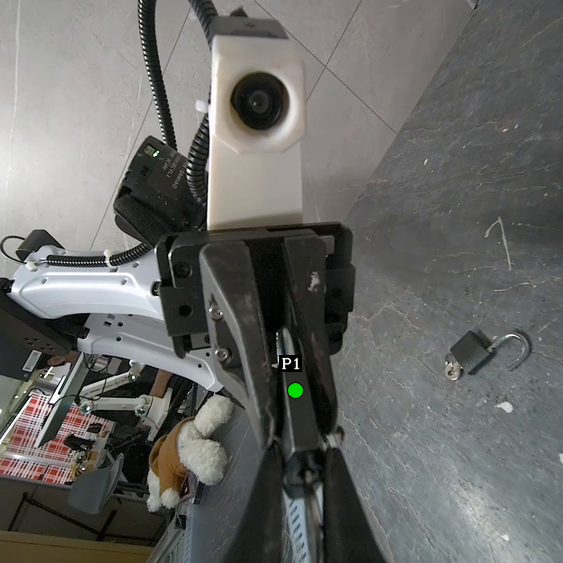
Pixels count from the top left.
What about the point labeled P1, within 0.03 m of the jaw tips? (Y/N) Y
